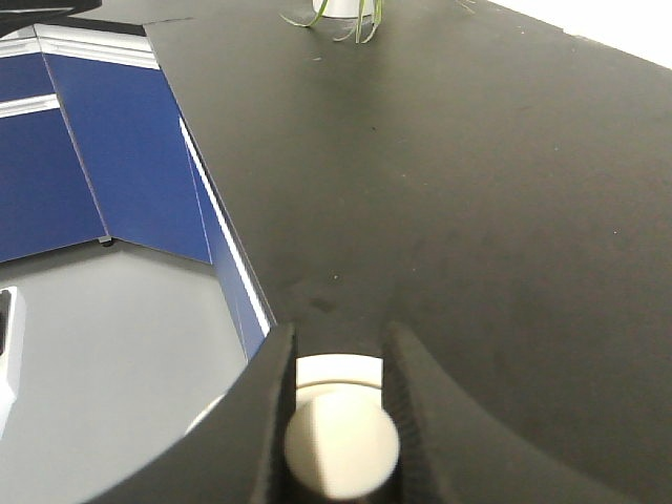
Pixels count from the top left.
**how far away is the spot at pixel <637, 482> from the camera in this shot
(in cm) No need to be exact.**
31 cm.

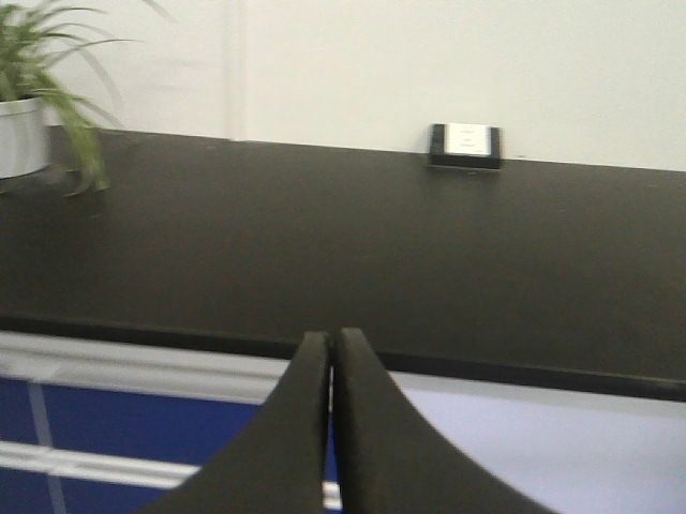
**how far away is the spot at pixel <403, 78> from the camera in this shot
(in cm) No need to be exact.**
112 cm.

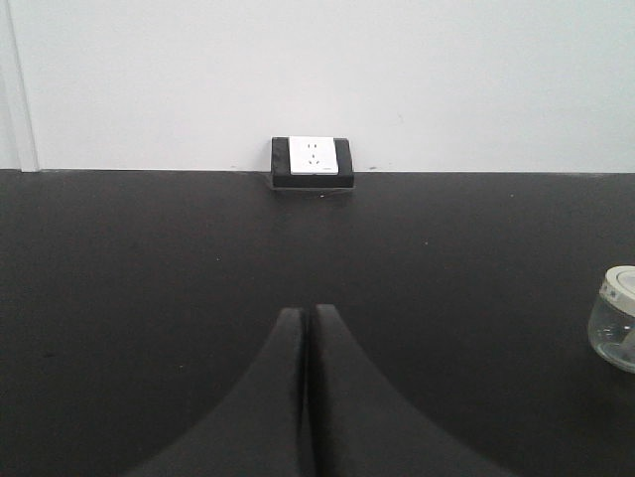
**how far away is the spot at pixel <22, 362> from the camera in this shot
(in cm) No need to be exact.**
45 cm.

